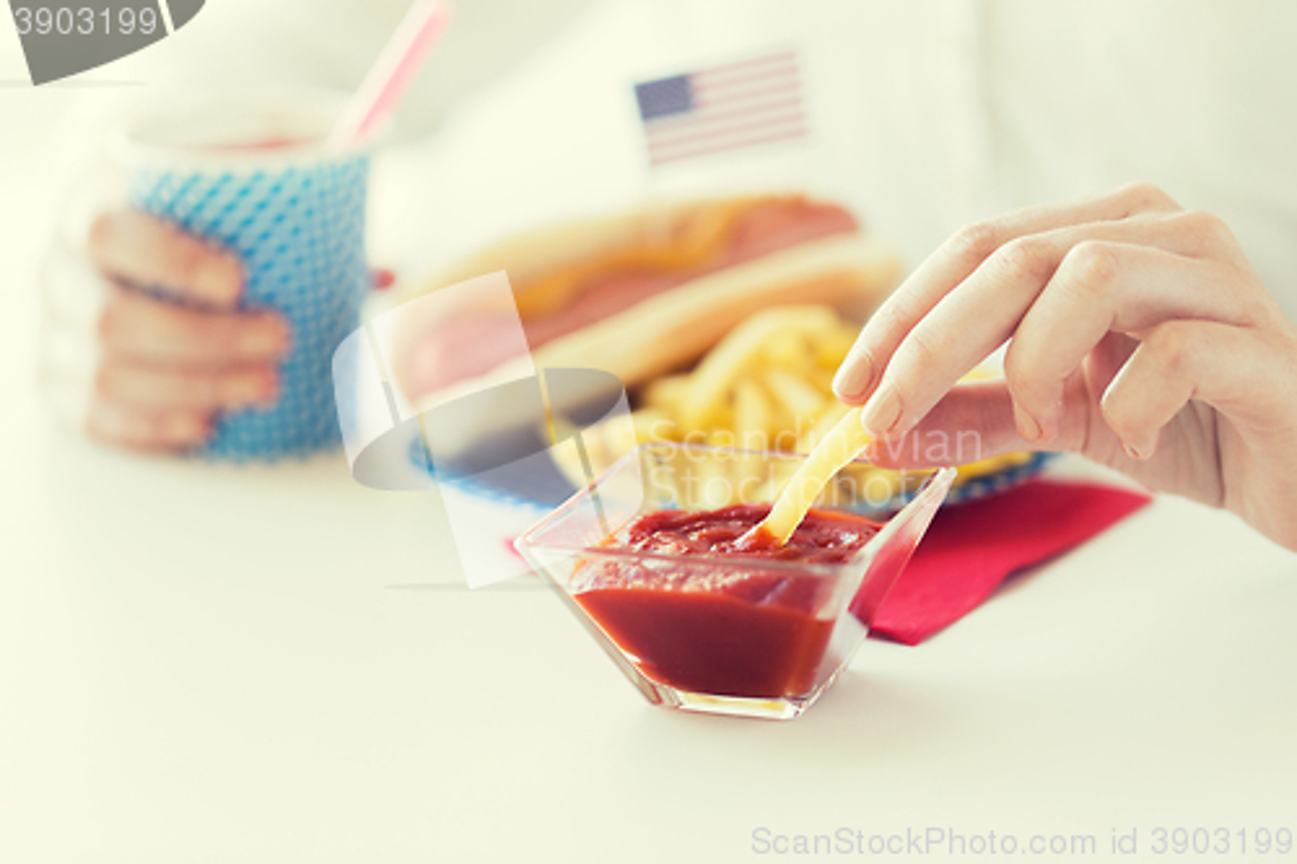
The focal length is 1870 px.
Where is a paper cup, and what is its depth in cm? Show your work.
Pixel: (273, 234)
Edge pixels: (226, 94), (325, 447)
Size in the image = sqrt((325 - 226)^2 + (447 - 94)^2) = 367 px
Real size ≈ 9.2 cm
Depth = focal length * real size / size in the image = 1870 * 9.2 / 367 = 46.9 cm
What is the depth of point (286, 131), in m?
0.489
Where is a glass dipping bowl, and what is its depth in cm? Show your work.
Pixel: (719, 595)
Edge pixels: (522, 553), (880, 600)
Size in the image = sqrt((880 - 522)^2 + (600 - 553)^2) = 361 px
Real size ≈ 6.9 cm
Depth = focal length * real size / size in the image = 1870 * 6.9 / 361 = 35.7 cm
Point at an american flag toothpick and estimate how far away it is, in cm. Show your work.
Pixel: (722, 107)
Edge pixels: (644, 125), (800, 89)
Size in the image = sqrt((800 - 644)^2 + (125 - 89)^2) = 160 px
Real size ≈ 5.2 cm
Depth = focal length * real size / size in the image = 1870 * 5.2 / 160 = 60.8 cm
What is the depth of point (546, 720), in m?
0.369
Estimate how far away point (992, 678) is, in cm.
37.5
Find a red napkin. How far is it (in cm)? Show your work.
Pixel: (992, 551)
Edge pixels: (870, 634), (1142, 494)
Size in the image = sqrt((1142 - 870)^2 + (634 - 494)^2) = 306 px
Real size ≈ 6.9 cm
Depth = focal length * real size / size in the image = 1870 * 6.9 / 306 = 42.2 cm
